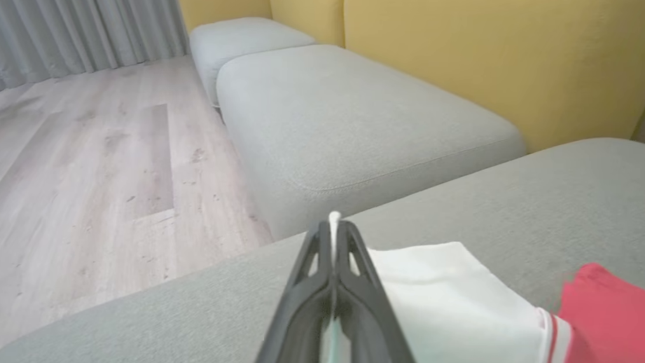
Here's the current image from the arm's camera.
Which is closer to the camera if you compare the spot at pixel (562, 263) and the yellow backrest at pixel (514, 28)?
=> the spot at pixel (562, 263)
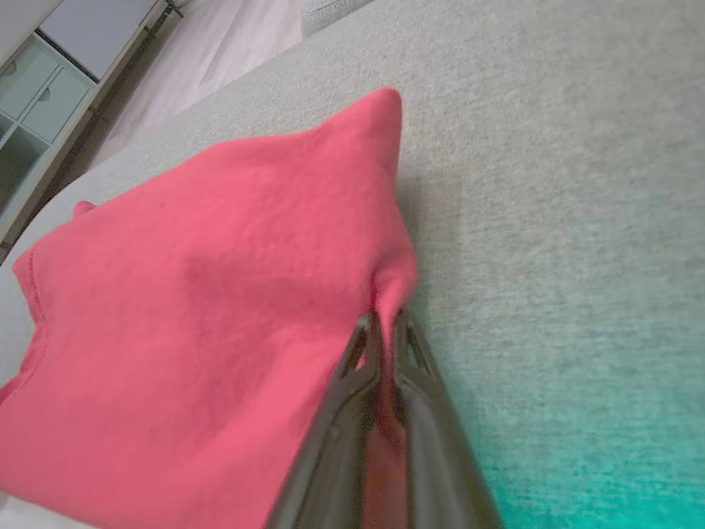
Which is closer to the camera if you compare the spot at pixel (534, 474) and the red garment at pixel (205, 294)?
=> the spot at pixel (534, 474)
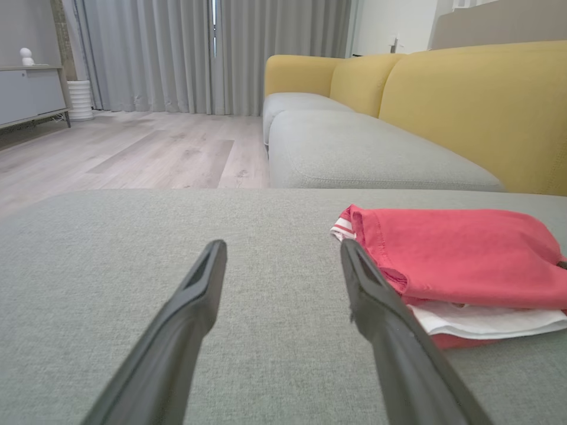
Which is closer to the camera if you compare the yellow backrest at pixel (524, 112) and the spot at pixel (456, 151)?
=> the yellow backrest at pixel (524, 112)
